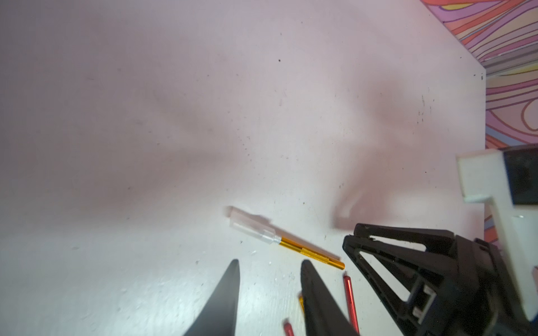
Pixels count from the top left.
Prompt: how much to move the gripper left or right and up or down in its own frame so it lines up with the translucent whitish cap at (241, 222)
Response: 0.9 in left, then 0.9 in down

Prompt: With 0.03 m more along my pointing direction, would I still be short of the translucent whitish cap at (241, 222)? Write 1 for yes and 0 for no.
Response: 1

